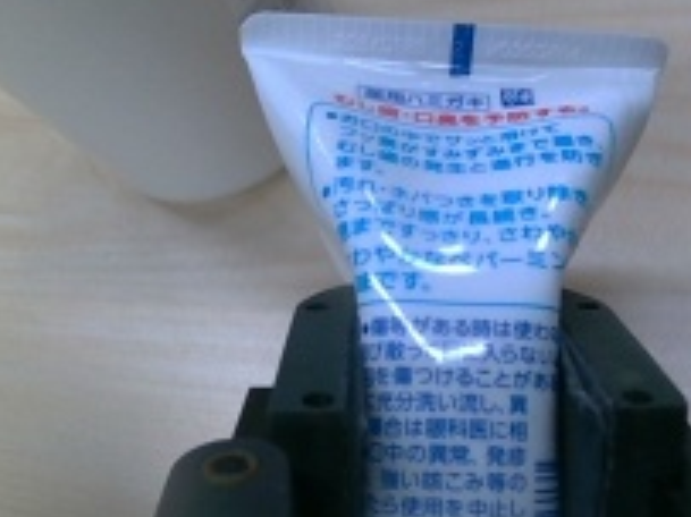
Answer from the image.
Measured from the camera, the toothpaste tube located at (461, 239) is 89 mm away.
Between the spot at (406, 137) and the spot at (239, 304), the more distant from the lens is the spot at (239, 304).
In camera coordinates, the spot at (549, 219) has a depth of 88 mm.
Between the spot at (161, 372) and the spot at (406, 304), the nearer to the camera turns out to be the spot at (406, 304).
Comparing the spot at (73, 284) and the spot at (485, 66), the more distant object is the spot at (73, 284).
